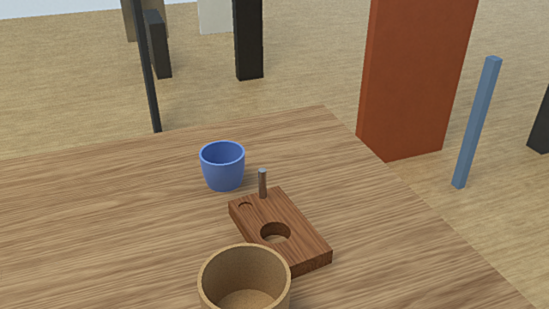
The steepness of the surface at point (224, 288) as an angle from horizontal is 84°.
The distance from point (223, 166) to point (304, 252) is 7 inches.
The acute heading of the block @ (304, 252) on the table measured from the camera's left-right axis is 63°.
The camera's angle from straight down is 57°.
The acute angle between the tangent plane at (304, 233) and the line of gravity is 90°.
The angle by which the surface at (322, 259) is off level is 89°.
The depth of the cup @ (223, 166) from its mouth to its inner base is 2 inches.
